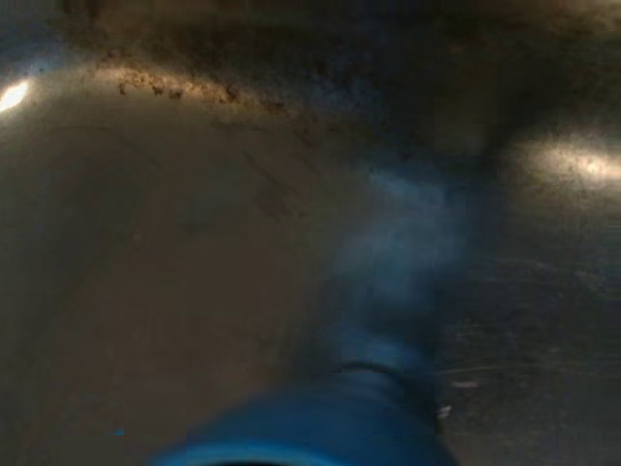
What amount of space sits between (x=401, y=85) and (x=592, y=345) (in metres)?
0.09

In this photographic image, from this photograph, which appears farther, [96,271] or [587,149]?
[96,271]

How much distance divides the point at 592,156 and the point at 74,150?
6.03 inches

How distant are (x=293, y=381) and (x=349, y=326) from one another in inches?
1.07

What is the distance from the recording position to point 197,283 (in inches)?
7.37

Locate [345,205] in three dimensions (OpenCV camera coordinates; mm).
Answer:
(8, -9, 172)

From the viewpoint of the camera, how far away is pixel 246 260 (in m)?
0.18

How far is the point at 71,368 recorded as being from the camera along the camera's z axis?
0.20 metres

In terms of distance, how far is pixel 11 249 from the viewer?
198 millimetres

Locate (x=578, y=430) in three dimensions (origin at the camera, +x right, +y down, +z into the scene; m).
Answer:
(0.076, 0.057, 0.173)

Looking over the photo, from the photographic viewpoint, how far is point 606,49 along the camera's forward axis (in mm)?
148

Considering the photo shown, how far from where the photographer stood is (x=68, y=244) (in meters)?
0.19

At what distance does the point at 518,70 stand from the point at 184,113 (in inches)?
3.76

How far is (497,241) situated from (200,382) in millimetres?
106

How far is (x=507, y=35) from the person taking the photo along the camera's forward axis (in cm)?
15.2

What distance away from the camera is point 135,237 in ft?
0.62

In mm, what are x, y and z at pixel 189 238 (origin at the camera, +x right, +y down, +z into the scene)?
(-41, 1, 184)

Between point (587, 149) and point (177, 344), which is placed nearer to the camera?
point (587, 149)

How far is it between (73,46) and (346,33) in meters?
0.08

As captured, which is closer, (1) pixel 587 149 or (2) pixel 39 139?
(1) pixel 587 149

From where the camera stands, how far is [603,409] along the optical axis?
17.0 cm
